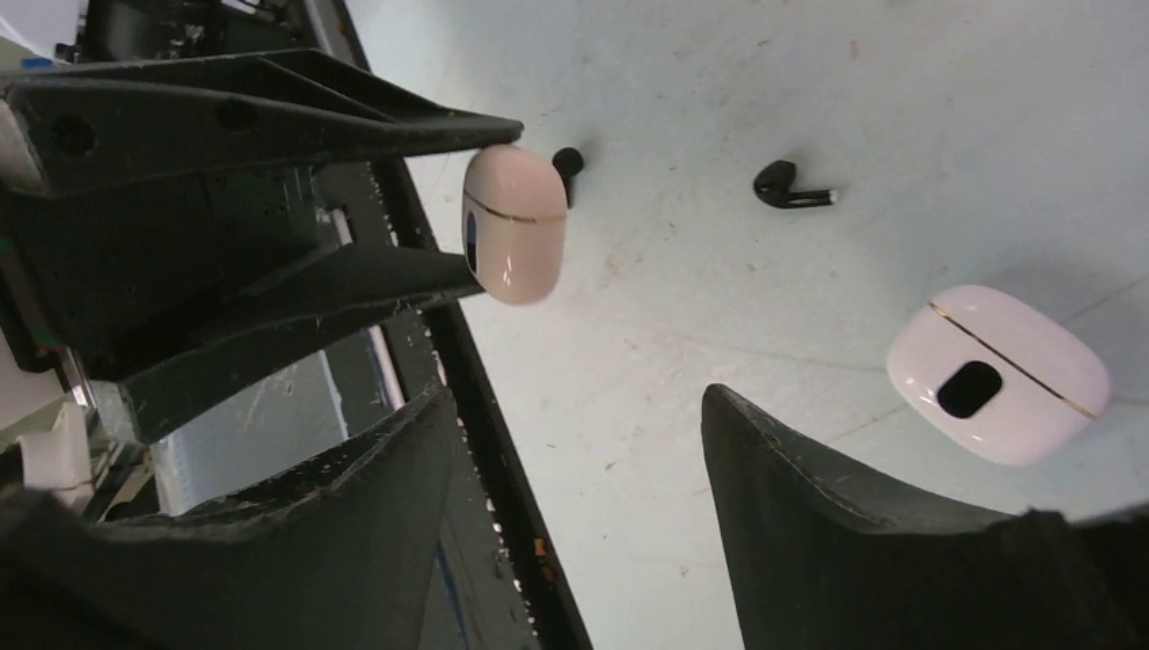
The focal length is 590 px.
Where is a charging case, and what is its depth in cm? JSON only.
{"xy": [995, 373], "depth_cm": 17.1}
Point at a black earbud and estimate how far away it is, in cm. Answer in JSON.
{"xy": [775, 176], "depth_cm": 22.6}
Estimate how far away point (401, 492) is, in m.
0.104
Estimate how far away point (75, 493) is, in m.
0.834
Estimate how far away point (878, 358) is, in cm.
21.3
